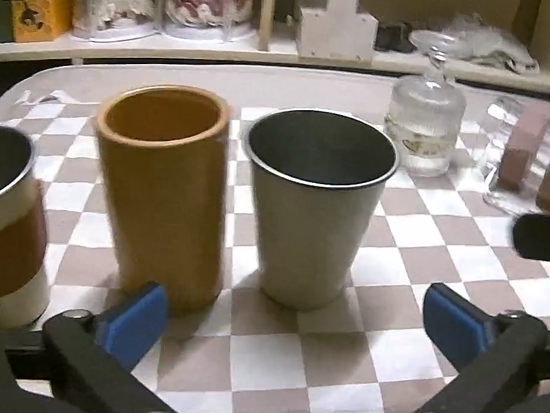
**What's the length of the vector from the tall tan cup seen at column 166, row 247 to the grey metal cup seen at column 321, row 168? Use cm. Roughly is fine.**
That's roughly 11 centimetres.

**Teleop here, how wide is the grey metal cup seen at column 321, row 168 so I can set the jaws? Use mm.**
About 64 millimetres.

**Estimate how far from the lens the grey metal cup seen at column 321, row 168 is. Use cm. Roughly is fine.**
The camera is 29 centimetres from the grey metal cup seen at column 321, row 168.

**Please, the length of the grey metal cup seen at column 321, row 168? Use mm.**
close to 114 millimetres

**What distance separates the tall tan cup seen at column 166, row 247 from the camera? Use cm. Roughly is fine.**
24 centimetres or so.

